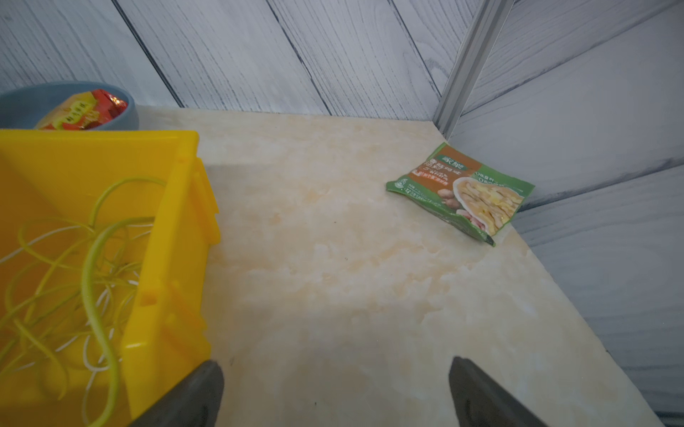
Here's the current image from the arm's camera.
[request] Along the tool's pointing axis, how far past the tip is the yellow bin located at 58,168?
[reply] 89 mm
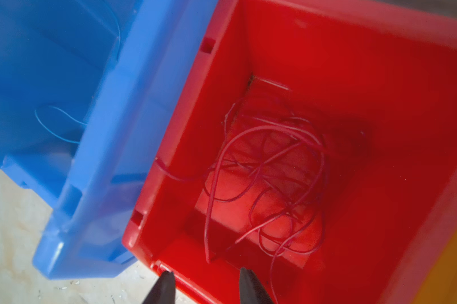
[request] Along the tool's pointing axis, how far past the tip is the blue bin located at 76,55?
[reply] 126 mm
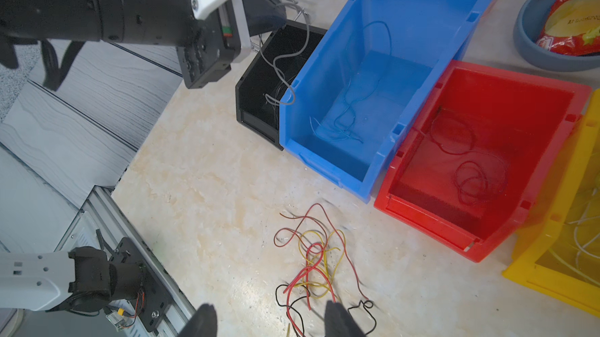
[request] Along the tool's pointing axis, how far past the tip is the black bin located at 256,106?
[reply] 389 mm
